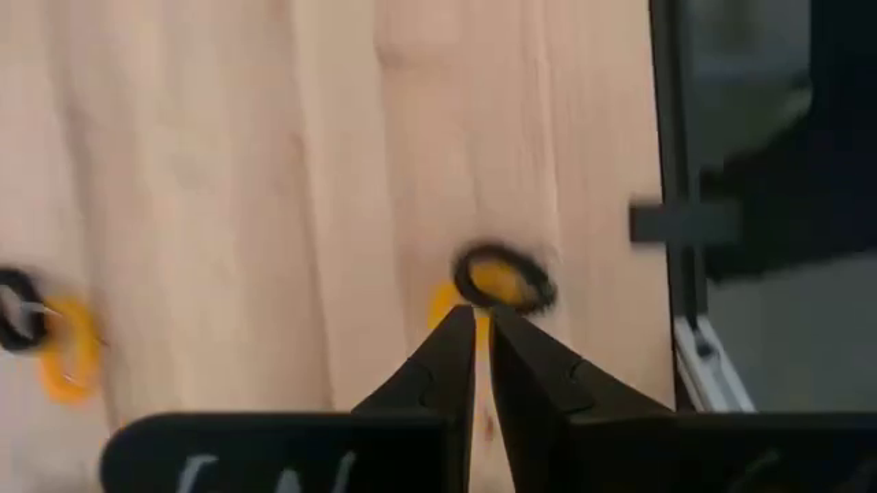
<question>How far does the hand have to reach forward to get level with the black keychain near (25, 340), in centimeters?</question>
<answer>around 12.3 cm</answer>
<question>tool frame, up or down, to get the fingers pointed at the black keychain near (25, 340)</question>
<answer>down</answer>
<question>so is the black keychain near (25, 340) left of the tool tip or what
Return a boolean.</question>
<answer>true</answer>
